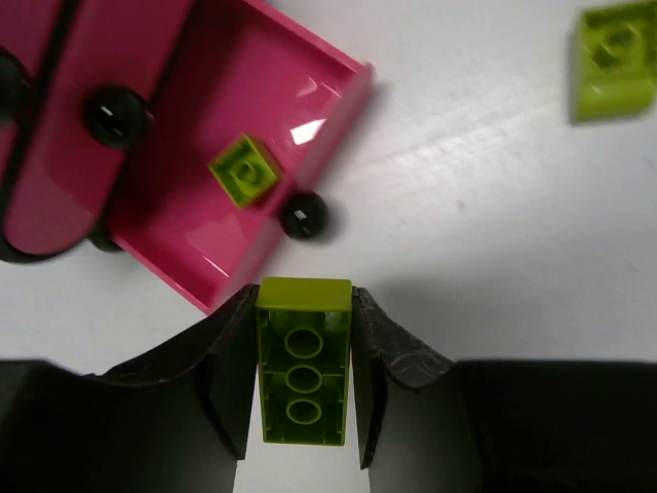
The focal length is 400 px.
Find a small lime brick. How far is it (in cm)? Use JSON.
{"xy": [247, 169], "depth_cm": 24.6}
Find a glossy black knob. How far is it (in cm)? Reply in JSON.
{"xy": [304, 215], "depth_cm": 22.9}
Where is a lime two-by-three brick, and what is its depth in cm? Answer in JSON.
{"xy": [304, 313], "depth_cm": 13.6}
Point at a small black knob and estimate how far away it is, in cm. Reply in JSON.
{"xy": [14, 84], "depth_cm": 13.9}
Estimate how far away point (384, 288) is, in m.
0.25
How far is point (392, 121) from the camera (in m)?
0.24
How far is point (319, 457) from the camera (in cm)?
27.7
